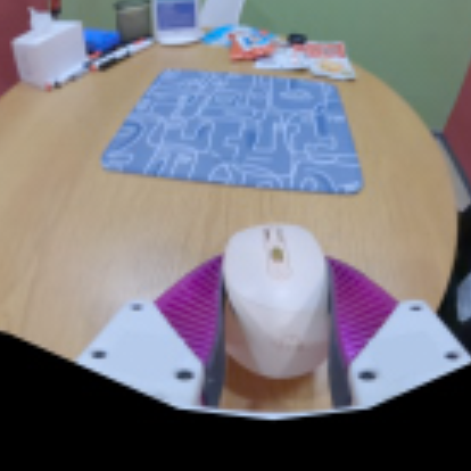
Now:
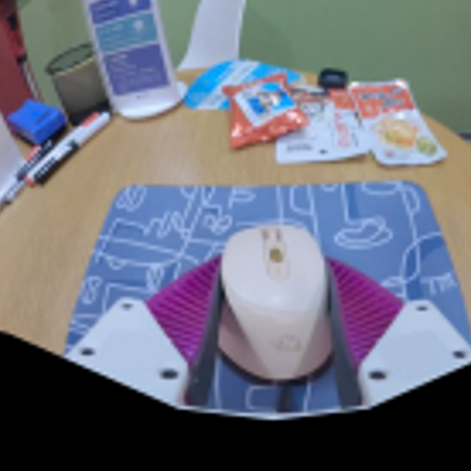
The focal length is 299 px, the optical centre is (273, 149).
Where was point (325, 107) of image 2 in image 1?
[288, 49]
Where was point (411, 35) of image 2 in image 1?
[381, 36]
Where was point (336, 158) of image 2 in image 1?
[287, 68]
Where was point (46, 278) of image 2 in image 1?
[108, 105]
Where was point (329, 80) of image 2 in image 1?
[294, 39]
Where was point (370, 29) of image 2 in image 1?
[346, 27]
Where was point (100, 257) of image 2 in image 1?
[150, 94]
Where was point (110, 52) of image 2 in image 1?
[163, 2]
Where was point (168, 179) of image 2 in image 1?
[192, 69]
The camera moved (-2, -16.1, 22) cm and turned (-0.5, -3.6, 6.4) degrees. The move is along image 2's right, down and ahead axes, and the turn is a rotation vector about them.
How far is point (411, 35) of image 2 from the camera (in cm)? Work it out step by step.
In image 1: (381, 36)
Lens distortion: too large to triangulate
Depth by eye: about 108.9 cm
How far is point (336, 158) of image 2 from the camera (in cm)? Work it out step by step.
In image 1: (287, 68)
Lens distortion: small
Corrected for the turn = (287, 68) rotated by (0.5, 3.6, -6.4) degrees = (297, 63)
Shift in y = 63 - 158 = -95 px
Pixels from centre = 63 - 149 = -86 px
Depth = (focal length * move down - pixels from centre * move ahead) / shift = (299 * (-16.1) - (-86) * 22) / (-95) = (-4813.9 - (-1892)) / (-95) = -2921.9 / (-95) = 30.8 cm
